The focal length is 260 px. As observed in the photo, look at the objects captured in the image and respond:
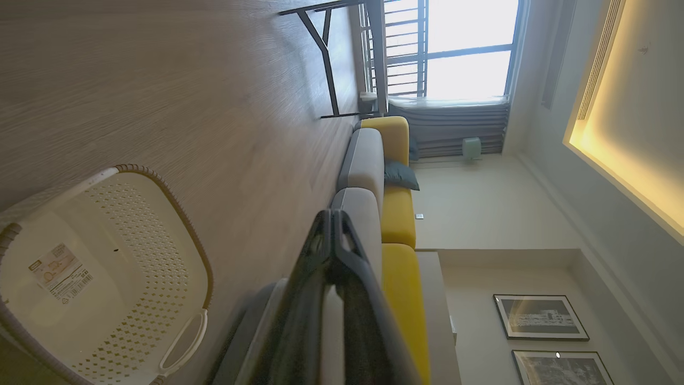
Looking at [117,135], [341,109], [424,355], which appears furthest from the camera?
[341,109]

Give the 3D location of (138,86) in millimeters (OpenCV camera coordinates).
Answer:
(-408, -197, 520)

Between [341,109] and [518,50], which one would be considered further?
[518,50]

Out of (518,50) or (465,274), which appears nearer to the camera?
(465,274)

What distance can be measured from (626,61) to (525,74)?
1.119 m

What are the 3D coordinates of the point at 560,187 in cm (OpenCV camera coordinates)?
(241.2, 4.6, 277.7)

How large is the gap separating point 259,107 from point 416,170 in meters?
2.920

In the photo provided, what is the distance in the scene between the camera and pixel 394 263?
201.1cm

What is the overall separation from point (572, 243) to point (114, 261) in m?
3.187

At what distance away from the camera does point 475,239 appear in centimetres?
249.4

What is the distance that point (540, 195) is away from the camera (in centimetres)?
289.1

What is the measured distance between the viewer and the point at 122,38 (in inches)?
19.12

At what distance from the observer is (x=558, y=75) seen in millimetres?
2782

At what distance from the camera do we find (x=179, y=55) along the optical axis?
2.036 ft

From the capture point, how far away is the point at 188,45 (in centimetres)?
65.1

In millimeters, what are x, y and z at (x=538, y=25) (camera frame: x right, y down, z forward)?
(2154, -1704, 2724)

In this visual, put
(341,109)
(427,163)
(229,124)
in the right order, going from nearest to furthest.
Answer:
(229,124) < (341,109) < (427,163)

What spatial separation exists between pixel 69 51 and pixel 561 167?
3701mm

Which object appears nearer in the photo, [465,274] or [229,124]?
[229,124]

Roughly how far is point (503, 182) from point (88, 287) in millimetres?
3687

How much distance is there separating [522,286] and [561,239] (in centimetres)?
58.1

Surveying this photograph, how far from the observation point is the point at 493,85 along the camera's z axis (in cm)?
336.1

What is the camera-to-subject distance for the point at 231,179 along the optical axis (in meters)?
0.801
